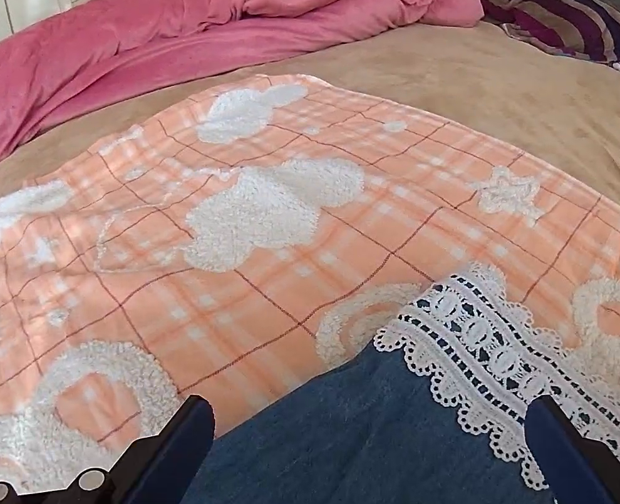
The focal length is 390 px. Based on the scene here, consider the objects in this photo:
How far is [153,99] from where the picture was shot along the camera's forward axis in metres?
0.507

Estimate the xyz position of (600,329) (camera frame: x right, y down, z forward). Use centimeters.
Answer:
(16.8, 4.1, 17.4)

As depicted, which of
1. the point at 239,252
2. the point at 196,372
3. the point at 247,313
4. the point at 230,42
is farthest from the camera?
the point at 230,42

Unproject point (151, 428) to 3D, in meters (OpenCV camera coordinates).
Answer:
(-0.084, 0.086, 0.169)

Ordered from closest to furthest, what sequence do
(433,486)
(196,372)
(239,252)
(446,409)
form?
(433,486) → (446,409) → (196,372) → (239,252)

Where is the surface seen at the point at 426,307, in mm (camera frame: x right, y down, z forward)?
(54, 25, 171)

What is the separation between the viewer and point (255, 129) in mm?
369

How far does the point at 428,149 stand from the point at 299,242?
0.152m

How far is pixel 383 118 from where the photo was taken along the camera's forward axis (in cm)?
36.5

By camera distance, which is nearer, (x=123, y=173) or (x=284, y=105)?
(x=123, y=173)

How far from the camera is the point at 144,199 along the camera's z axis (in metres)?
0.306

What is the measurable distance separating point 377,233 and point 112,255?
0.626 ft

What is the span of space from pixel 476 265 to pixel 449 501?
5.58 inches

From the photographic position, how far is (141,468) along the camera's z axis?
71 mm

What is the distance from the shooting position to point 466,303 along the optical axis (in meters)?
0.167

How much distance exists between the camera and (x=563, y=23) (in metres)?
0.617

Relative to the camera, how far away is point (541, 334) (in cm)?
15.9

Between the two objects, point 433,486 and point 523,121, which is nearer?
point 433,486

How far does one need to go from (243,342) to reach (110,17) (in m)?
0.645

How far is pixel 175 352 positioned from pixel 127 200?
169 millimetres

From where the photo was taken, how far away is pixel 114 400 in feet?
0.596

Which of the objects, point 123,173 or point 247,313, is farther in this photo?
point 123,173

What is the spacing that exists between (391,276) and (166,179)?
0.716 feet
